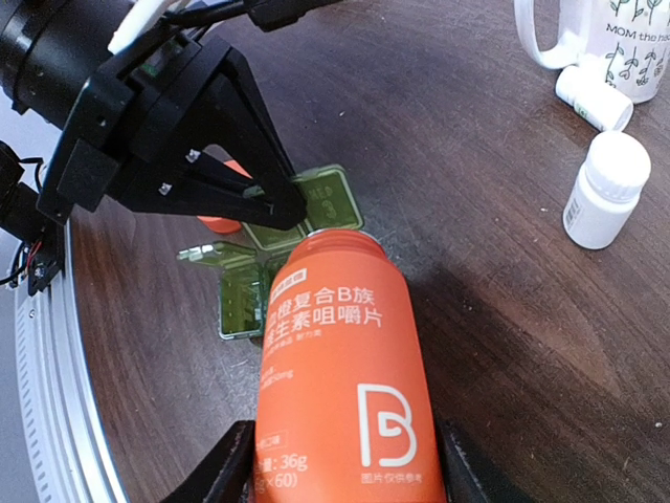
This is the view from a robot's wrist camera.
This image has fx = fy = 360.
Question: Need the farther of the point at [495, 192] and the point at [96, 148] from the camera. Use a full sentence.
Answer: Seen from the camera, of the point at [495, 192] and the point at [96, 148] the further one is the point at [495, 192].

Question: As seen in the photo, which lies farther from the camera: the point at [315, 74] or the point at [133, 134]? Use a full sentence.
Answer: For the point at [315, 74] versus the point at [133, 134], the deeper object is the point at [315, 74].

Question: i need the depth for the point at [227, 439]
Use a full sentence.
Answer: The camera sees the point at [227, 439] at a depth of 7.9 centimeters.

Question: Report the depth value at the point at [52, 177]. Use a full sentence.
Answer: Along the camera's viewing axis, the point at [52, 177] is 8.5 centimeters out.

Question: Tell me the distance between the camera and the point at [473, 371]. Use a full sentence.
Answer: The camera depth at the point at [473, 371] is 15.1 centimeters.

